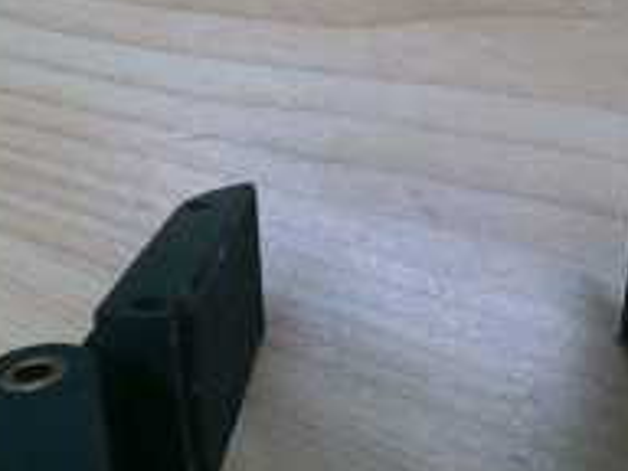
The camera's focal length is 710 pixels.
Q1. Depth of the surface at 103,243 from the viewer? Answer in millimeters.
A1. Around 118mm.

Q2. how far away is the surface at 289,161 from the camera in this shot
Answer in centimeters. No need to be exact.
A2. Its depth is about 12cm.

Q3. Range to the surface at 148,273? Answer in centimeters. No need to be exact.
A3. Roughly 7cm from the viewpoint.

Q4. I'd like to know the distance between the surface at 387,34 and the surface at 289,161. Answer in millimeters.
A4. My estimate is 34mm.

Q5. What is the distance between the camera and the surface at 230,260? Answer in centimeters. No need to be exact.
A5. 8cm, roughly.

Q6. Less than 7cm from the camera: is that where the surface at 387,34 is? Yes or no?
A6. No.

